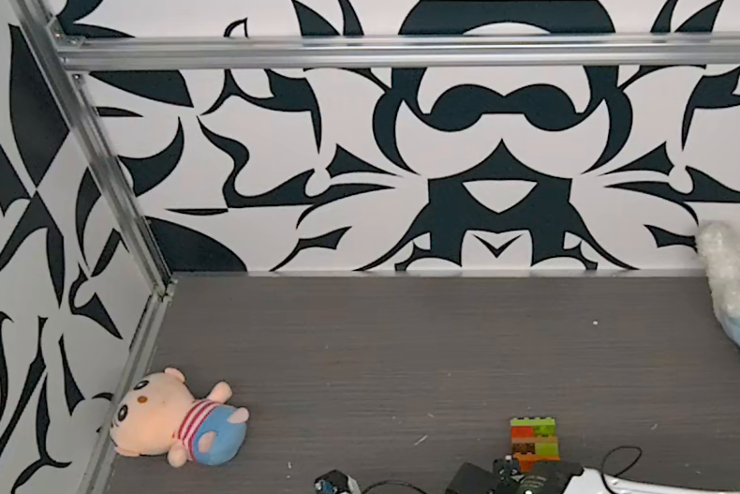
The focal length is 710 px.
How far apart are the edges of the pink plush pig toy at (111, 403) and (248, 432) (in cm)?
18.3
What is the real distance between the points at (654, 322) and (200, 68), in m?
0.785
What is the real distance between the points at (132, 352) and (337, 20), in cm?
64.2
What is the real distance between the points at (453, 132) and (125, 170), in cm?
51.6
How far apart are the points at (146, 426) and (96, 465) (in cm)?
17.4
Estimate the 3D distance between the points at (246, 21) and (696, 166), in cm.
69.7
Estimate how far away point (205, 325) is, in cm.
120.8
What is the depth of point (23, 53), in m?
0.916
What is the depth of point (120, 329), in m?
1.159
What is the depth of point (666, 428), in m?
1.037
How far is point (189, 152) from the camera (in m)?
1.077
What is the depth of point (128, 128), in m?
1.043
